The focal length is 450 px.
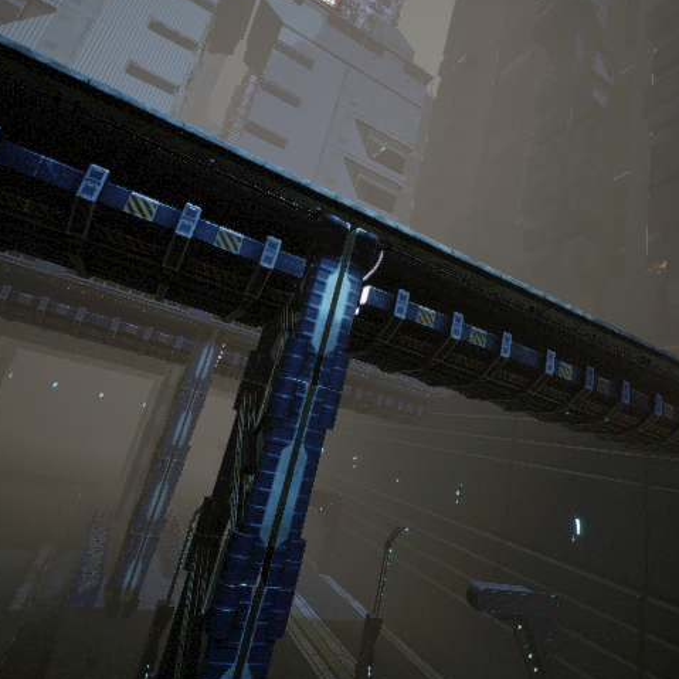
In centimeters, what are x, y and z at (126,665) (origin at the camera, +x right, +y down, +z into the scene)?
(-684, 1053, 1650)

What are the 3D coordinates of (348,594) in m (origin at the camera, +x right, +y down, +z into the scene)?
(0.67, 14.95, 28.43)

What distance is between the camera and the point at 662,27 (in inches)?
1275

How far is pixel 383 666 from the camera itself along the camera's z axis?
20.0m

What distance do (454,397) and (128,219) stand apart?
2047cm

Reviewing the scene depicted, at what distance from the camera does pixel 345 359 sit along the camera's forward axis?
794 cm

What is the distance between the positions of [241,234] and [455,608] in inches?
777

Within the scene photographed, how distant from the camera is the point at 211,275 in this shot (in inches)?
299

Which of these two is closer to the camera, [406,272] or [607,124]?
[406,272]

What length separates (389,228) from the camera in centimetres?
817

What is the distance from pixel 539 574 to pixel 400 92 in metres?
60.2

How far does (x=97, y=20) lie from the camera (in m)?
44.9

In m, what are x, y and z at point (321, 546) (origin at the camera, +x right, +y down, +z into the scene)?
(-1.12, 14.57, 34.10)

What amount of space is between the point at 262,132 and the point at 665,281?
1690 inches

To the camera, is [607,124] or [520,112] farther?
[520,112]

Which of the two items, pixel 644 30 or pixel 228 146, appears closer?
pixel 228 146

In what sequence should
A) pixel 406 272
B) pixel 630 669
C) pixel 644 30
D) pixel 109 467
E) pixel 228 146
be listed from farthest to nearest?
pixel 109 467 > pixel 644 30 > pixel 630 669 > pixel 406 272 > pixel 228 146

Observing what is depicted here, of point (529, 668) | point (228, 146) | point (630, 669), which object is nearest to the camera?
point (228, 146)

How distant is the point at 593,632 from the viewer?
14.8 m

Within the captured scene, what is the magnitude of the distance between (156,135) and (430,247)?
5.02m

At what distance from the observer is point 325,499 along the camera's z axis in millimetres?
31923

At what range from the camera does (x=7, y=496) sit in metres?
38.5

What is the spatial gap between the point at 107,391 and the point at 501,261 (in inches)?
2393
